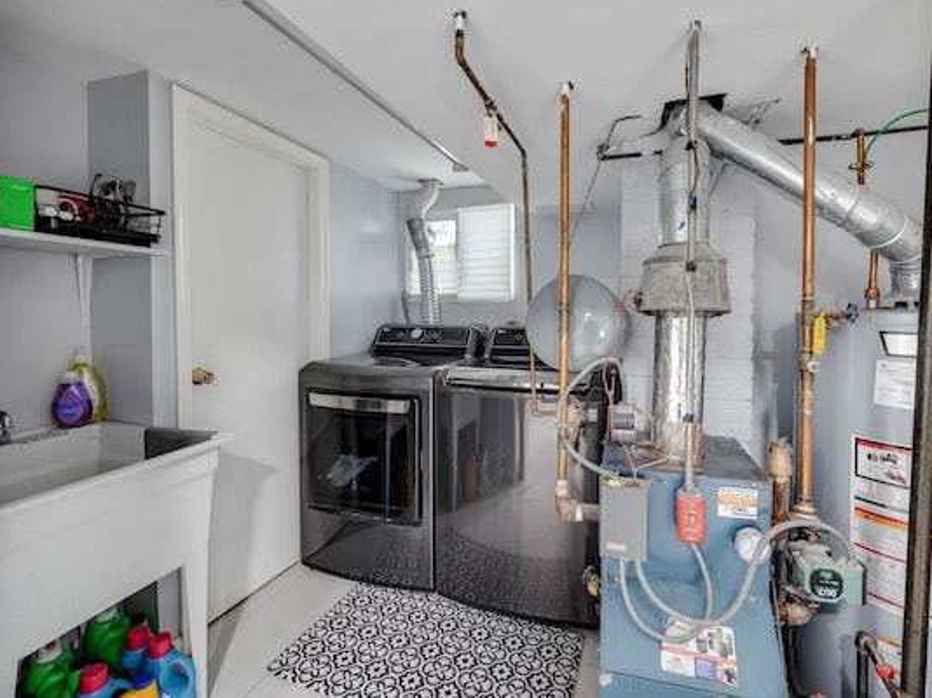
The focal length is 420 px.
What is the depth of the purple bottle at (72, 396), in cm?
145.8
